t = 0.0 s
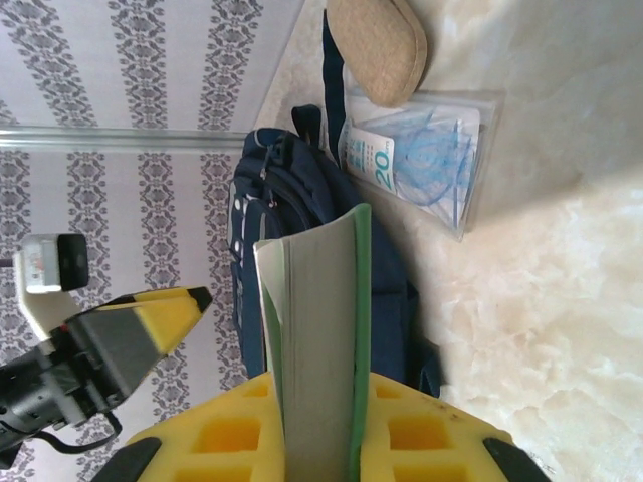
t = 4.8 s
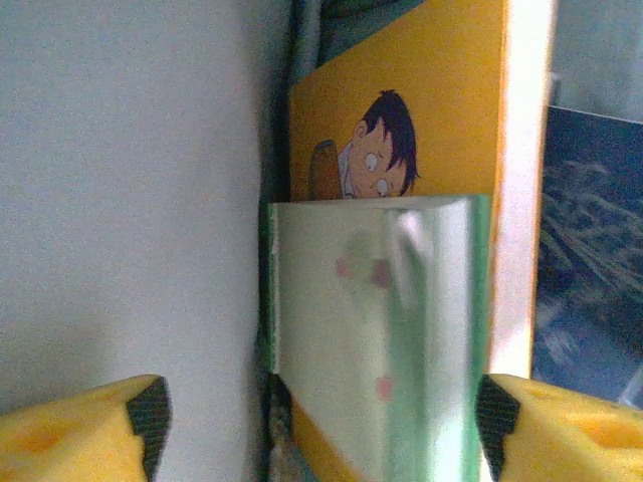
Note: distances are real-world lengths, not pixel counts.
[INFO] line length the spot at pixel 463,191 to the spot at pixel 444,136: 0.6 inches.
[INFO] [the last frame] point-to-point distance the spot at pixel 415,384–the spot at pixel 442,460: 0.9 inches.
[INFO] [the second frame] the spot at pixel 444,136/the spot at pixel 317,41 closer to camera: The spot at pixel 444,136.
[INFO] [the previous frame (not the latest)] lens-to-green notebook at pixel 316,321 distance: 2.5 inches.
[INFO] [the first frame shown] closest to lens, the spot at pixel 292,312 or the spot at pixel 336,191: The spot at pixel 292,312.
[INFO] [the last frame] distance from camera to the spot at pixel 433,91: 4.1 inches.
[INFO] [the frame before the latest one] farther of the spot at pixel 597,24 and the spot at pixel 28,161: The spot at pixel 28,161.
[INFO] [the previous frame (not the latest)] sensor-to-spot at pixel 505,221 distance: 9.0 inches.
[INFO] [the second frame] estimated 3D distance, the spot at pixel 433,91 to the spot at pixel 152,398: 4.0 inches.
